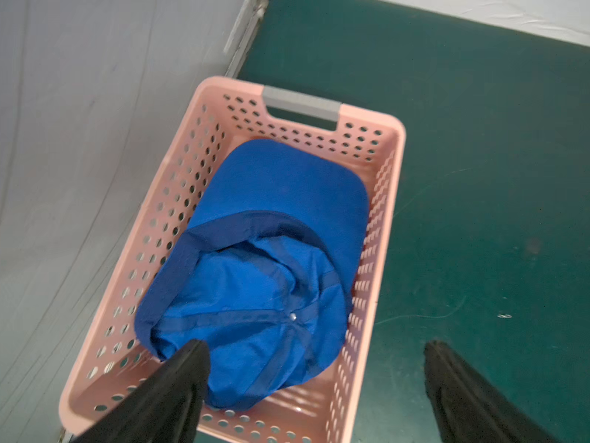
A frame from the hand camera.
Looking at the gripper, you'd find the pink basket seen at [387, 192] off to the right in this shot.
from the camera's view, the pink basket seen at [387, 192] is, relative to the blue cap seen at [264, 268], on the right.
